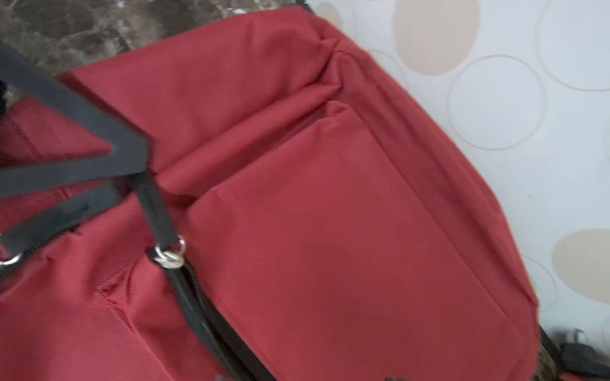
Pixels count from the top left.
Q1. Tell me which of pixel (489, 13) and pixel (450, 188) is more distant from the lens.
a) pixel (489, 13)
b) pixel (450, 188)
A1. a

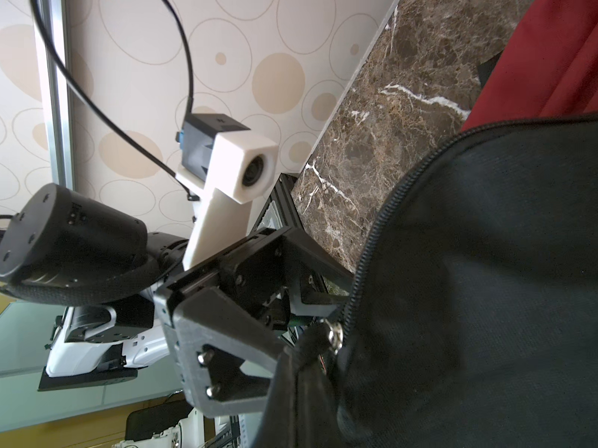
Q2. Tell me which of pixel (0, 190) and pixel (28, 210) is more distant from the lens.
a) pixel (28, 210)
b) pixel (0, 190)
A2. b

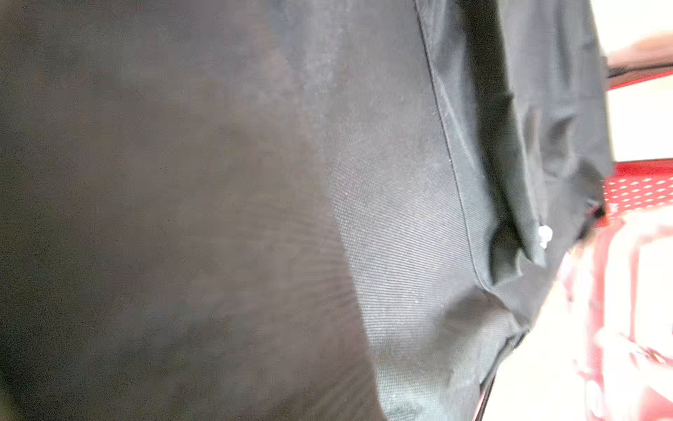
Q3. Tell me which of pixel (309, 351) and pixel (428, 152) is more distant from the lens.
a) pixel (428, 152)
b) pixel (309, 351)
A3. a

